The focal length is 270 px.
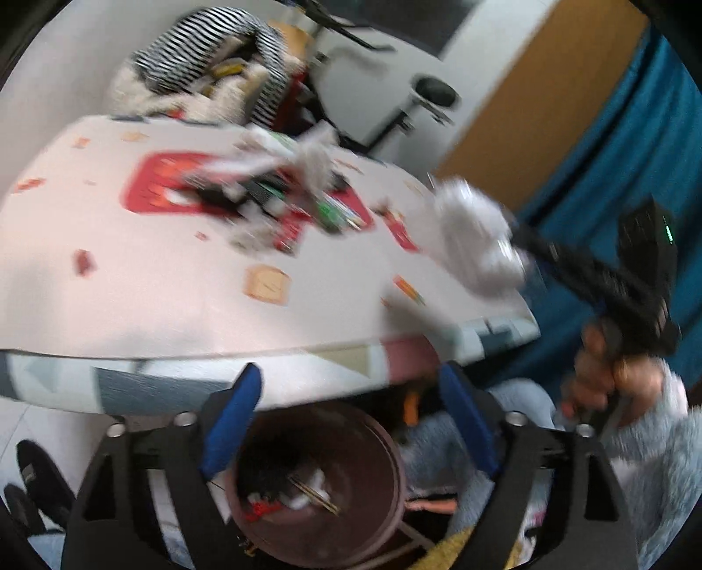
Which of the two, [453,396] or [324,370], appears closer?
[453,396]

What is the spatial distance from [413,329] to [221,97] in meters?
0.732

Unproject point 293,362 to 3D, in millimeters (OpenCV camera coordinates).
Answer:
(-48, 61, 224)

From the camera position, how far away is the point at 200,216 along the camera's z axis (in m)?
0.276

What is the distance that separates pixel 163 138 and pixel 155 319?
38.9 cm

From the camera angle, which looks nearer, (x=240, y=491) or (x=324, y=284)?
(x=324, y=284)

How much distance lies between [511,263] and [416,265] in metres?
0.229

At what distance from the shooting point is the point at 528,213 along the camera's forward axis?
0.677m

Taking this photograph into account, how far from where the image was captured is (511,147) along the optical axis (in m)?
0.614

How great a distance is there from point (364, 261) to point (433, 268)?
0.137m

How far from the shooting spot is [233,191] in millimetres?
268

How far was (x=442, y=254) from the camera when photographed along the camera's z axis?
0.213 m

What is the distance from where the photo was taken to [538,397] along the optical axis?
33.9 cm

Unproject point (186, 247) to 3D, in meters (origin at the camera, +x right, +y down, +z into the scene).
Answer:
(-0.168, -0.046, 0.241)

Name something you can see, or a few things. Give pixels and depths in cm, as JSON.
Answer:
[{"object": "bin", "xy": [386, 504], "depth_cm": 32.4}]

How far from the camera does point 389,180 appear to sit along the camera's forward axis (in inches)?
24.31

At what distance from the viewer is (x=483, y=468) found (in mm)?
65

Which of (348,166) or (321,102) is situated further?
(321,102)
